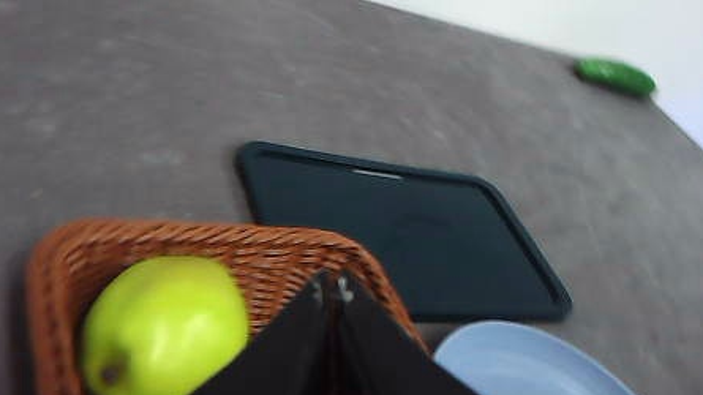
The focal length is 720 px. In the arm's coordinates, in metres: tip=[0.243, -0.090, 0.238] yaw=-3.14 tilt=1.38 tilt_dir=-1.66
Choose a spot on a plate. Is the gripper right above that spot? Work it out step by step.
Plate: at (533, 375)
Spot straight below the gripper: below the image
Offset right in the image ≈ 0.257 m
Offset up in the image ≈ 0.245 m
Image right, in the arm's axes = (cos(yaw), sin(yaw)) = (cos(-3.14), sin(-3.14)) = (-1.000, -0.002)
Image up, in the arm's axes = (-sin(yaw), cos(yaw)) = (0.002, -1.000)
Move = offset right * image right + offset up * image up = 0.257 * (-1.000, -0.002) + 0.245 * (0.002, -1.000) = (-0.257, -0.246) m
Target = tip + move = (0.243, -0.090) + (-0.257, -0.246) = (-0.014, -0.336) m
Length of the move = sqrt((-0.257)^2 + (-0.246)^2) = 0.356 m
Lined up (within 0.02 m)? 0.356 >= 0.02, so no
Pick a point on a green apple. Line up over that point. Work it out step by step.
Green apple: at (168, 323)
Spot straight below the gripper: below the image
Offset right in the image ≈ -0.009 m
Offset up in the image ≈ 0.117 m
Image right, in the arm's axes = (cos(yaw), sin(yaw)) = (cos(-3.14), sin(-3.14)) = (-1.000, -0.002)
Image up, in the arm's axes = (-sin(yaw), cos(yaw)) = (0.002, -1.000)
Move = offset right * image right + offset up * image up = -0.009 * (-1.000, -0.002) + 0.117 * (0.002, -1.000) = (0.009, -0.117) m
Target = tip + move = (0.243, -0.090) + (0.009, -0.117) = (0.252, -0.207) m
Length of the move = sqrt(0.009^2 + (-0.117)^2) = 0.117 m
Lined up before the move (within 0.02 m)? 0.117 >= 0.02, so no
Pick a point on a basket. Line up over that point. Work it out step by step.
Basket: at (269, 259)
Spot straight below the gripper: below the image
Offset right in the image ≈ 0.040 m
Offset up in the image ≈ 0.211 m
Image right, in the arm's axes = (cos(yaw), sin(yaw)) = (cos(-3.14), sin(-3.14)) = (-1.000, -0.002)
Image up, in the arm's axes = (-sin(yaw), cos(yaw)) = (0.002, -1.000)
Move = offset right * image right + offset up * image up = 0.040 * (-1.000, -0.002) + 0.211 * (0.002, -1.000) = (-0.040, -0.211) m
Target = tip + move = (0.243, -0.090) + (-0.040, -0.211) = (0.203, -0.301) m
Length of the move = sqrt((-0.040)^2 + (-0.211)^2) = 0.215 m
Lined up before the move (within 0.02 m)? 0.215 >= 0.02, so no
